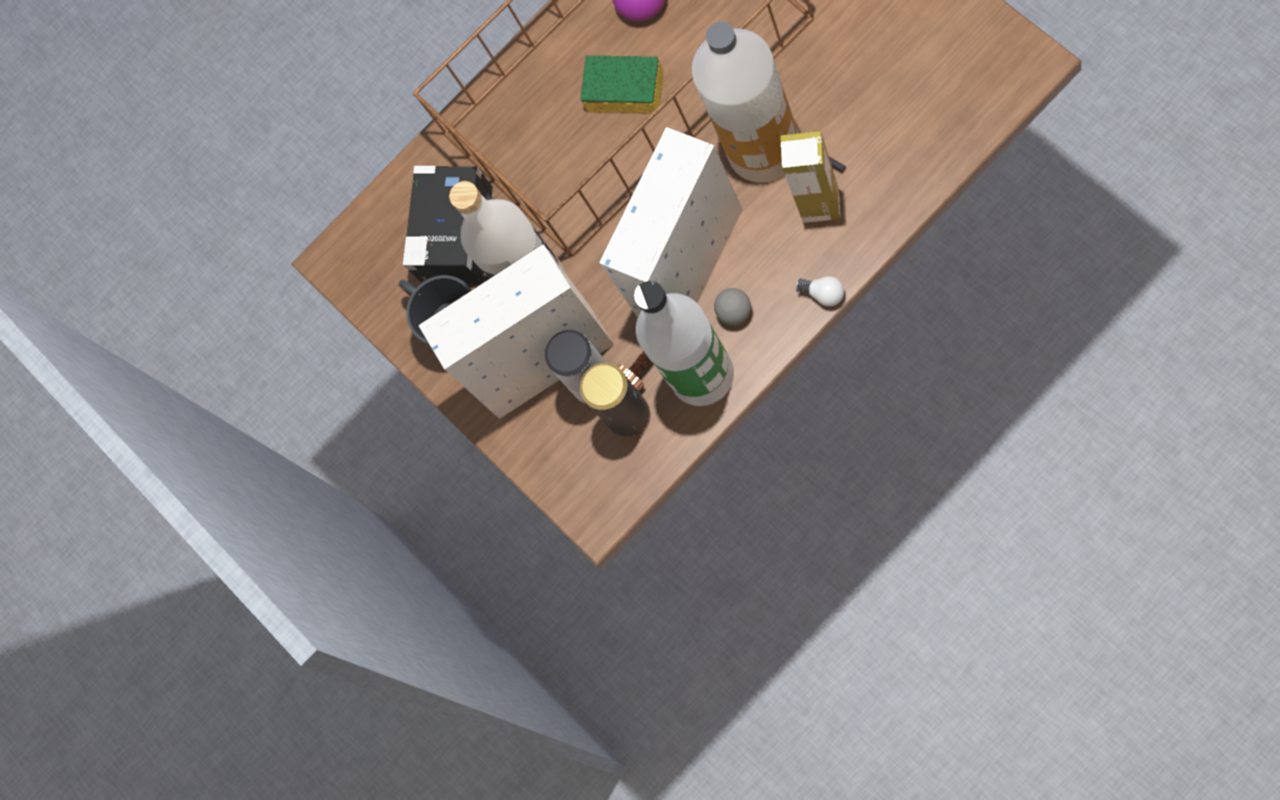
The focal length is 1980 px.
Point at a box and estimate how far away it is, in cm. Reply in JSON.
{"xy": [440, 224], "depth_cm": 232.2}
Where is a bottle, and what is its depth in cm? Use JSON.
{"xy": [744, 100], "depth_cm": 210.2}
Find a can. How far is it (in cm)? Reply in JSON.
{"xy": [615, 399], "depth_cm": 215.2}
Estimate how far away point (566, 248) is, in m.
2.322
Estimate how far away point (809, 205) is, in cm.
224.8
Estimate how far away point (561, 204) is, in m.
2.233
